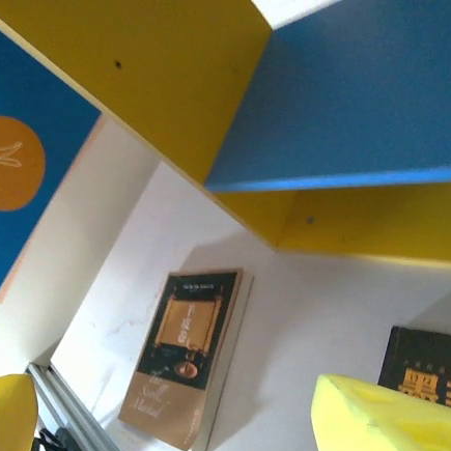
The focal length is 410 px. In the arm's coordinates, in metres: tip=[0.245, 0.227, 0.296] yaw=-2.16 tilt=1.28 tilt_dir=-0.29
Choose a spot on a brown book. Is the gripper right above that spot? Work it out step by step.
Brown book: at (186, 357)
Spot straight below the gripper: right of the image
Offset right in the image: about -0.235 m
Offset up in the image: about 0.174 m
Image right, in the arm's axes = (cos(yaw), sin(yaw)) = (cos(-2.16), sin(-2.16)) = (-0.556, -0.831)
Image up, in the arm's axes = (-sin(yaw), cos(yaw)) = (0.831, -0.556)
Move = offset right * image right + offset up * image up = -0.235 * (-0.556, -0.831) + 0.174 * (0.831, -0.556) = (0.275, 0.099) m
Target = tip + move = (0.245, 0.227) + (0.275, 0.099) = (0.520, 0.326) m
Distance to move = sqrt(0.275^2 + 0.099^2) = 0.292 m
Lined up (within 0.02 m)? 0.292 >= 0.02, so no
